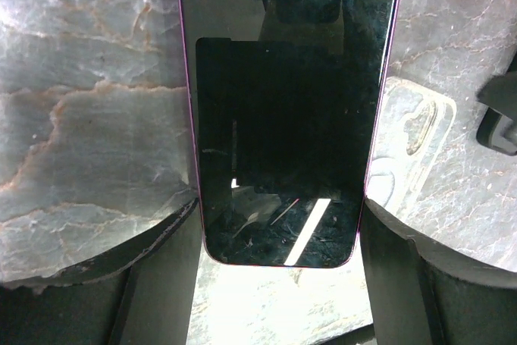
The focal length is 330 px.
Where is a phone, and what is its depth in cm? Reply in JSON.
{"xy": [289, 39], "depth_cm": 11.0}
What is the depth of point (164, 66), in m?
0.120
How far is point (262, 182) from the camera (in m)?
0.133
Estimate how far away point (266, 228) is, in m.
0.144
